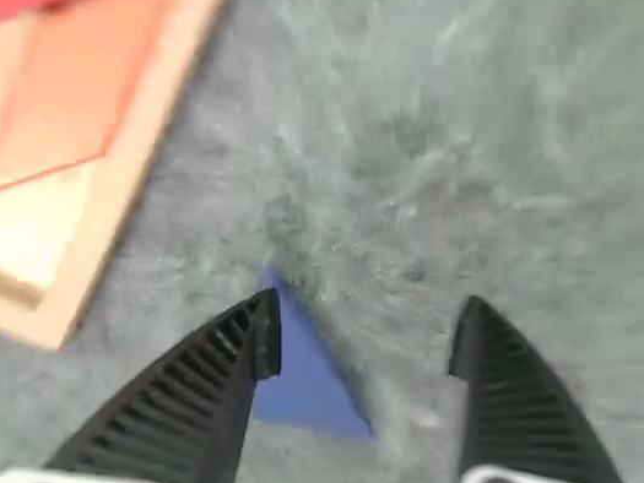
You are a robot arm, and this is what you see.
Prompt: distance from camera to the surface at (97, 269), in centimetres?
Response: Somewhere near 15.3 centimetres.

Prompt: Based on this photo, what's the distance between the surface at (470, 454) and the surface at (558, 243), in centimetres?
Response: My estimate is 10.3 centimetres.

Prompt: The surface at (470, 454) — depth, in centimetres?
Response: Depth: 8.4 centimetres.

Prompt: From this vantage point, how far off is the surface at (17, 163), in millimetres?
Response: 144 millimetres or so.

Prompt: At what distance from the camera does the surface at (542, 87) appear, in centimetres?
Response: Its depth is about 15.5 centimetres.

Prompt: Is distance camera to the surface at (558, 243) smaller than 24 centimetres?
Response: yes

